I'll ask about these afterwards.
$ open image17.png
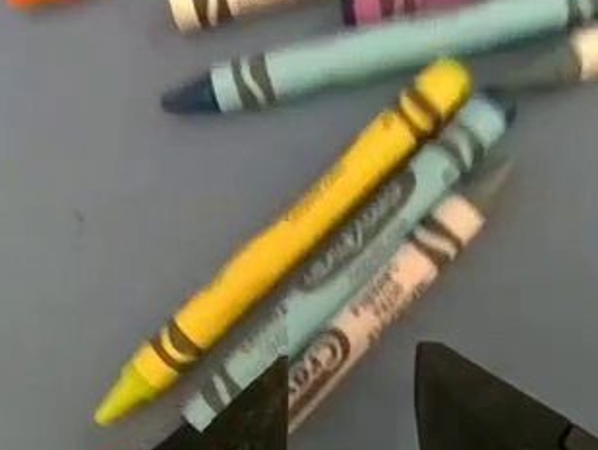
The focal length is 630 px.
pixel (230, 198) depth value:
12.1cm
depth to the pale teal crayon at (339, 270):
11.3cm
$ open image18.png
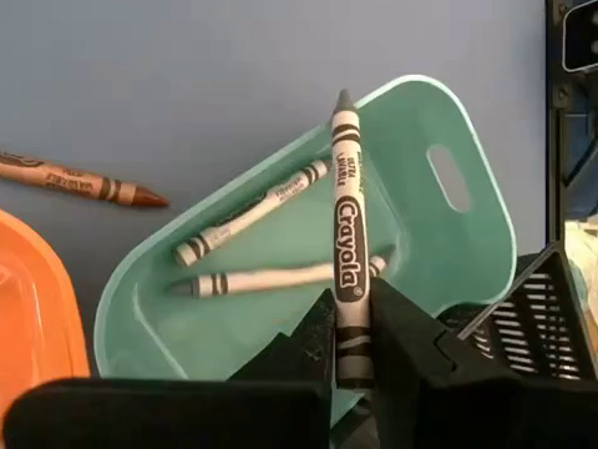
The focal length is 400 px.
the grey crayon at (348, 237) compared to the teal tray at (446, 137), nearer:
The grey crayon
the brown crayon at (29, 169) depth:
13.5cm
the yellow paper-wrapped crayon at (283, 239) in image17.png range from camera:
11.2cm
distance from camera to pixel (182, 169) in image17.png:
12.3cm
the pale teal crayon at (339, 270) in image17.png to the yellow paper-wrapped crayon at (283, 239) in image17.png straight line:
1.2cm
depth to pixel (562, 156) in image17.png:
11.5cm
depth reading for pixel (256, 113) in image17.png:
12.3cm
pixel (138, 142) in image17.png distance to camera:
12.5cm
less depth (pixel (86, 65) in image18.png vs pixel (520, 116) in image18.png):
Pixel (86, 65) in image18.png
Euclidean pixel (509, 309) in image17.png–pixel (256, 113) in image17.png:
6.0cm
